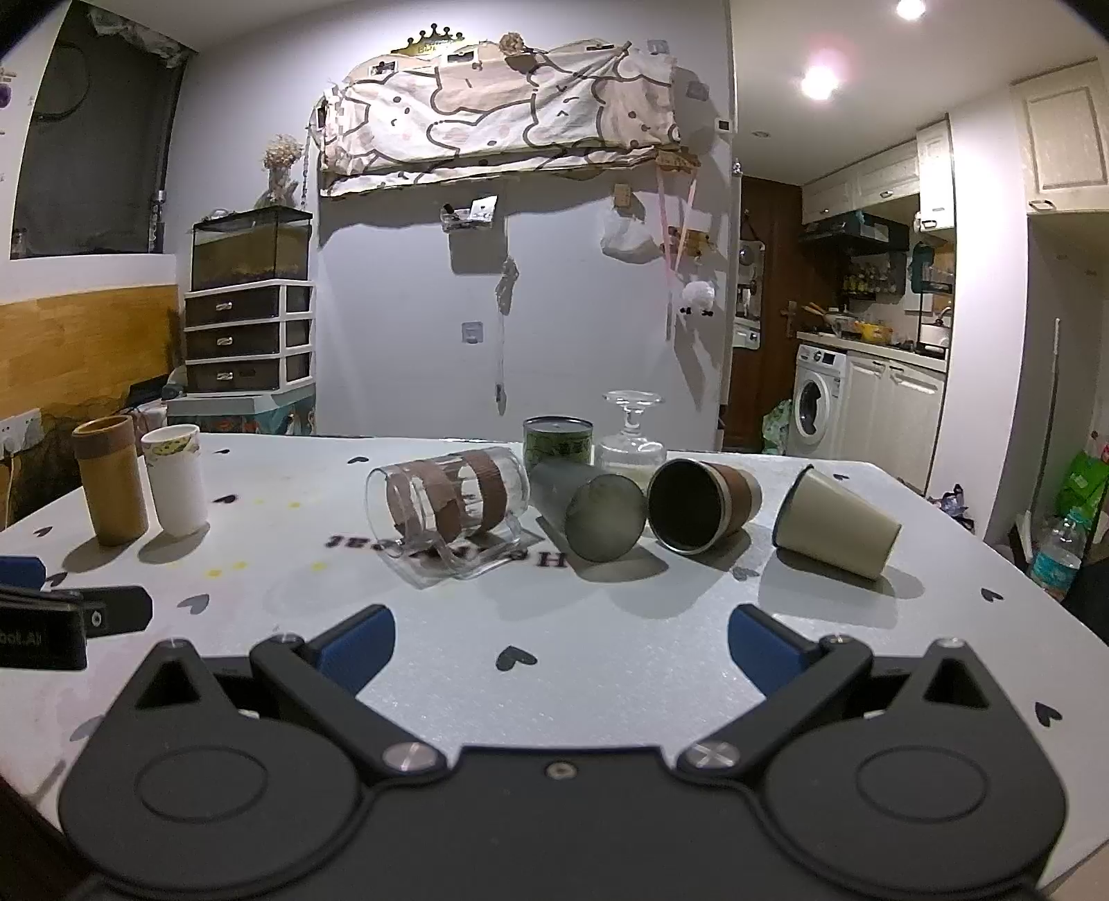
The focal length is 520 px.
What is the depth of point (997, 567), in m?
0.387
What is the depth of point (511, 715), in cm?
24.8
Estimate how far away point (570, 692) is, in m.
0.268
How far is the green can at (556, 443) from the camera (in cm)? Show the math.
True size ≈ 6.8 cm
Endpoints: (524, 444), (592, 442)
Size in pixels = √((592 − 524)² + (444 − 442)²) = 68 px
Depth = focal length × true size / size in pixels = 520 × 6.8 / 68 = 52.0 cm
